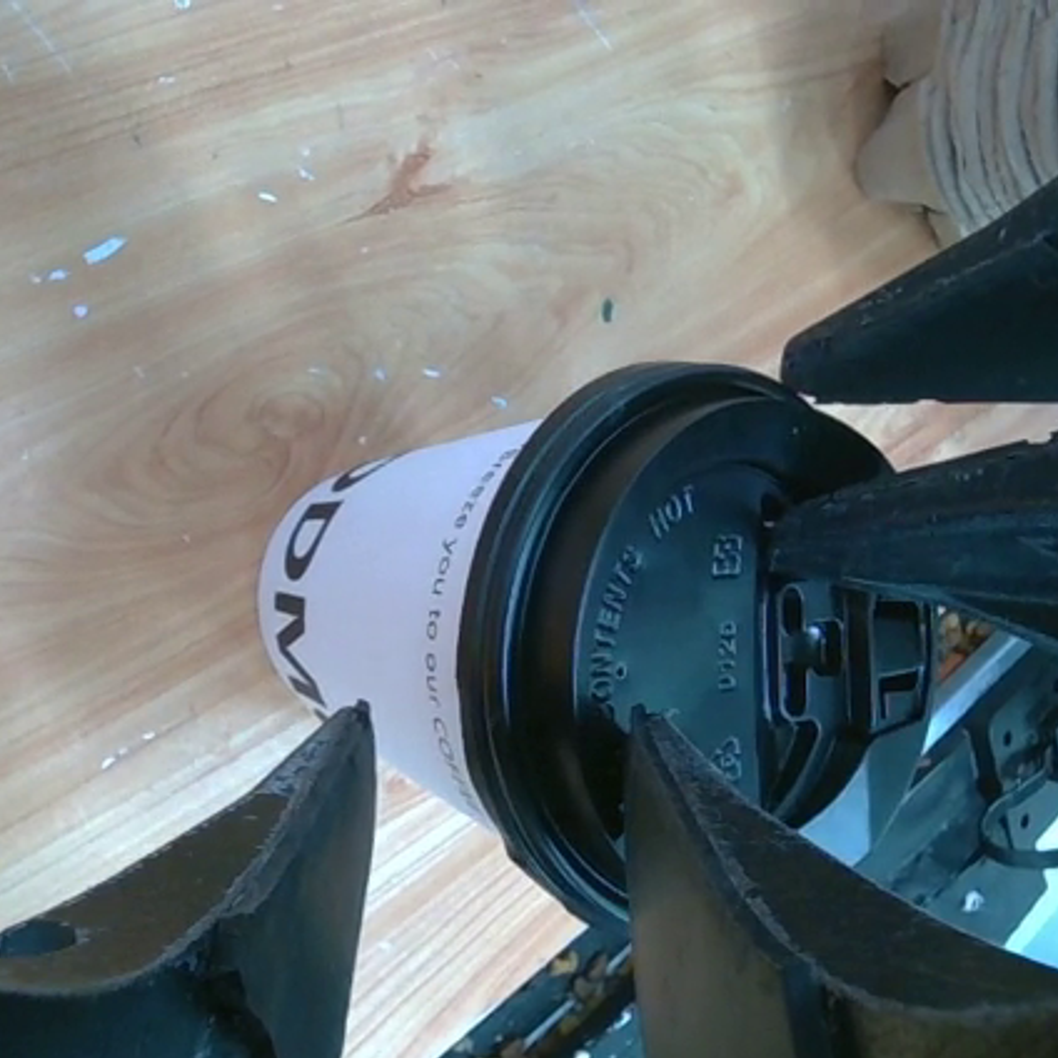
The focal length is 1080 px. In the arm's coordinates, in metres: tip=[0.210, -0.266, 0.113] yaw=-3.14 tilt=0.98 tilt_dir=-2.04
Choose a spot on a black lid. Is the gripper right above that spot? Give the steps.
Black lid: pixel (630, 610)
Where the gripper would land: (495, 735)
Error right in the image ≈ 0.014 m
Error up in the image ≈ 0.018 m
Image right, in the arm's axes = (cos(yaw), sin(yaw)) = (cos(-3.14), sin(-3.14)) = (-1.000, -0.002)
Image up, in the arm's axes = (-sin(yaw), cos(yaw)) = (0.002, -1.000)
Move = error right × image right + error up × image up = 0.014 × (-1.000, -0.002) + 0.018 × (0.002, -1.000) = (-0.014, -0.018) m
Target = tip + move = (0.210, -0.266) + (-0.014, -0.018) = (0.196, -0.284) m
Distance to move = √((-0.014)² + (-0.018)²) = 0.023 m
Lined up (within 0.02 m)? 0.023 ≥ 0.02, so no
